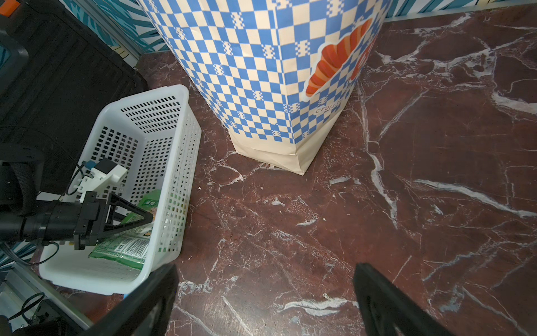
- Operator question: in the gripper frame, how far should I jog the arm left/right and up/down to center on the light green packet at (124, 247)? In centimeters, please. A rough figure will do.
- left 25 cm and down 19 cm
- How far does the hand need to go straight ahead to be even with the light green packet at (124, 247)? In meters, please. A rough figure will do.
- 0.17 m
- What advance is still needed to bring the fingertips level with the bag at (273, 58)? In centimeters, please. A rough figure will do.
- 13 cm
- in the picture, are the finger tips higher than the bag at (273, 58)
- no
